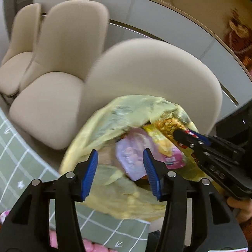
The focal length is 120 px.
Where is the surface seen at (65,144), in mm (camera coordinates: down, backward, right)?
(95, -528, -298)

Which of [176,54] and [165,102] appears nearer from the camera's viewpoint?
[176,54]

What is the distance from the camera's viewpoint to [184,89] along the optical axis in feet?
0.776

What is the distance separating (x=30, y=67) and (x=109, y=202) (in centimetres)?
83.2

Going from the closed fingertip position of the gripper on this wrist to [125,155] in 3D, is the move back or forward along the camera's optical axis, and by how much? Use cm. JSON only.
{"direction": "forward", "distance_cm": 5.8}

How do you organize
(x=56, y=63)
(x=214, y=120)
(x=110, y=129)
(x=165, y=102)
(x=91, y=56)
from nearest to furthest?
(x=110, y=129), (x=165, y=102), (x=214, y=120), (x=91, y=56), (x=56, y=63)

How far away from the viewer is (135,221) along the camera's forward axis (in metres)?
0.152

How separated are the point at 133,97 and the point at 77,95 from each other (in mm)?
506

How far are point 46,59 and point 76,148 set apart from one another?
2.303ft

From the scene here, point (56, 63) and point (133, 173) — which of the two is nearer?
point (133, 173)

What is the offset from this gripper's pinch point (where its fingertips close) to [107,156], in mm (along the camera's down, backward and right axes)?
(11, -31, -19)

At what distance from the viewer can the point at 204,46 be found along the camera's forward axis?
0.382m

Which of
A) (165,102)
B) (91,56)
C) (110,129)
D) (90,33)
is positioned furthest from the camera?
(91,56)

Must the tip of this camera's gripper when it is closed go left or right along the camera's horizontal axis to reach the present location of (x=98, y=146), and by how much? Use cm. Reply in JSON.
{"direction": "left", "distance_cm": 3.0}

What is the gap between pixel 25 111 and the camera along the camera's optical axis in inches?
18.80

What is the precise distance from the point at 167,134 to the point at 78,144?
144 mm

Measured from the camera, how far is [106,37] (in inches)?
21.45

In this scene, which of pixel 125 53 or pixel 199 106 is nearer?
pixel 125 53

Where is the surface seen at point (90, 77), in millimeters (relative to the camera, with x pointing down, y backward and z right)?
(-85, -189, -60)

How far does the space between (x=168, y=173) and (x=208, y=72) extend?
0.887 feet

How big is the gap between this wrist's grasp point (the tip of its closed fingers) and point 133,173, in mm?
70

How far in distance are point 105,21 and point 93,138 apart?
1.629 ft

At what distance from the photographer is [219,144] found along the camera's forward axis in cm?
14.1

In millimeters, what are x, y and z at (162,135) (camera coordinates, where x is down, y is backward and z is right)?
(16, -202, 64)

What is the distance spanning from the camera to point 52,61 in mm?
539

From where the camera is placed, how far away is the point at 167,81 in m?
0.222

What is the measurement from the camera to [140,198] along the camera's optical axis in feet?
0.446
